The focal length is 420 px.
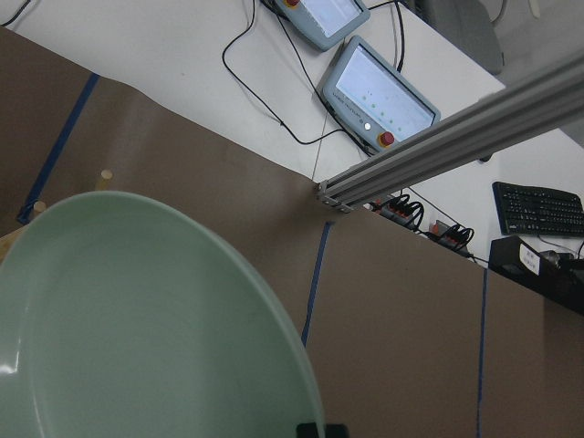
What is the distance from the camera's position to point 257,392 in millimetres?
195

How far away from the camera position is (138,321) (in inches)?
8.14

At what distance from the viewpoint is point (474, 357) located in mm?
804

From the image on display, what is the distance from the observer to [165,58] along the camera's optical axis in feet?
2.42

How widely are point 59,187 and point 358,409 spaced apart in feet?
1.71

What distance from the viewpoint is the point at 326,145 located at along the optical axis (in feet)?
2.88

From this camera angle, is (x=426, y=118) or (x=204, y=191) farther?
(x=426, y=118)

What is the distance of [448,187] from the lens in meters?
1.05

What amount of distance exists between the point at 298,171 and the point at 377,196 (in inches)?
9.10

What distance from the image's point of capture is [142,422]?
0.664 ft

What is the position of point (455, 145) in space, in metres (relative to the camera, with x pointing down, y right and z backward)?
(-0.087, 0.189, -0.488)

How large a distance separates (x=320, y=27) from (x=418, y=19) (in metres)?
0.40

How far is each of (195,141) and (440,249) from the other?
0.51 m

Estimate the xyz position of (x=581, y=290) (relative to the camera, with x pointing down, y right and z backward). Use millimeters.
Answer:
(178, 740, -1077)

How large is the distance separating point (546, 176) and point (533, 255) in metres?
0.39

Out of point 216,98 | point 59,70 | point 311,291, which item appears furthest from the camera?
point 216,98

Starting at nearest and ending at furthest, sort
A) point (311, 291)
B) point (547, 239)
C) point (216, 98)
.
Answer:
1. point (311, 291)
2. point (216, 98)
3. point (547, 239)

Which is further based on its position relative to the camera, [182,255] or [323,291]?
[323,291]

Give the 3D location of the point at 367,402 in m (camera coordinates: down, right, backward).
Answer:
(0.283, 0.117, -0.659)

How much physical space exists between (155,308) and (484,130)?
397 mm

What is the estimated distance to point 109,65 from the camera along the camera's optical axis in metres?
0.68

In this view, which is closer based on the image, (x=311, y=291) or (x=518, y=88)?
(x=518, y=88)

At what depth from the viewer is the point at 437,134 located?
49.2cm
